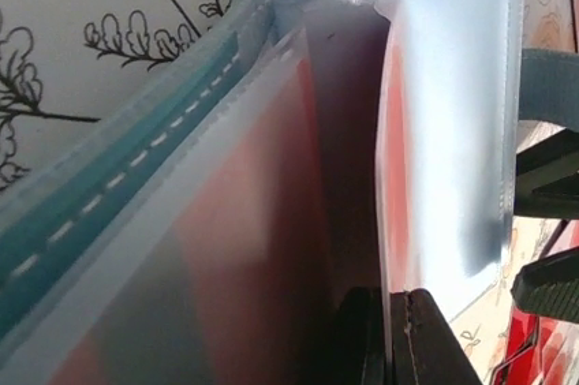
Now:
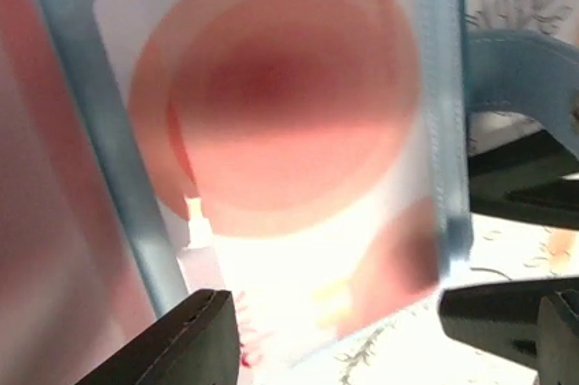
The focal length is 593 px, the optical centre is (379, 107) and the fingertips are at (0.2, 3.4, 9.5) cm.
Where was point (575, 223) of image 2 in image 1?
[571, 210]
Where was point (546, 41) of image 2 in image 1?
out of view
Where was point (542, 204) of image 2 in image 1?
[552, 197]
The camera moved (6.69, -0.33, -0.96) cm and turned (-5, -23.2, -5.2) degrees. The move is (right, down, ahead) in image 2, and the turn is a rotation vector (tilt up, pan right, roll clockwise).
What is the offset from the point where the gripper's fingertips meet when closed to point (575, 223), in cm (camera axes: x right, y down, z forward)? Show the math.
Match in image 1: (571, 210)
Lens distortion: small
Without the rotation = (571, 210) rotated by (5, 23.2, 5.2) degrees = (879, 210)
Disparity in x = 879 − 575 = 304 px
Pixels from centre = 879 − 379 = 500 px
Depth = (focal length × move right − pixels from centre × move ahead) / disparity = (593 × 6.69 − 500 × (-0.96)) / 304 = (3967.17 − (-480)) / 304 = 4447.17 / 304 = 14.6 cm
Right of the camera = (x − centre x) × depth / focal length = (575 − 379) × 14.6 / 593 = 4.8 cm
Down from the camera = (y − centre y) × depth / focal length = (223 − 107) × 14.6 / 593 = 2.9 cm
Offset = (right, down, depth) − fingertips = (4.8, 2.9, 14.6) − (0.2, 3.4, 9.5) = (4.6, -0.5, 5.1) cm
If I closed now, would that point be between the fingertips? no
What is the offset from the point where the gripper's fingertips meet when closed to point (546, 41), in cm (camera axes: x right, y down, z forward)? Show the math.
Match in image 1: out of view, so can't triangulate
Depth ≈ 12.4 cm
Right of the camera = (x − centre x) × depth / focal length = (546 − 379) × 12.4 / 593 = 3.5 cm
Down from the camera = (y − centre y) × depth / focal length = (41 − 107) × 12.4 / 593 = -1.4 cm
Offset = (right, down, depth) − fingertips = (3.5, -1.4, 12.4) − (0.2, 3.4, 9.5) = (3.3, -4.8, 2.9) cm
If I closed now, would that point be between the fingertips? no
